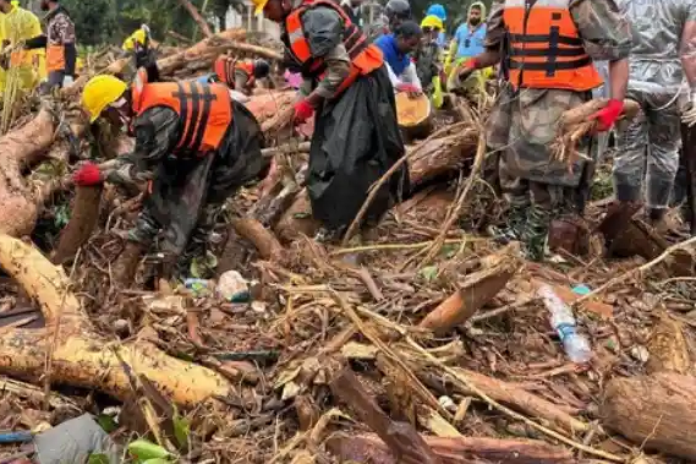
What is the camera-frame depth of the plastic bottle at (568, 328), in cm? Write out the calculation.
Edges: (543, 283), (585, 363)
True size parallel to the image plane ≈ 36.6 cm
Size in pixels = √((585 - 543)² + (363 - 283)²) = 90 px
Focal length ≈ 750 px
Depth = focal length · true size / size in pixels = 750 · 36.6 / 90 = 305.0 cm
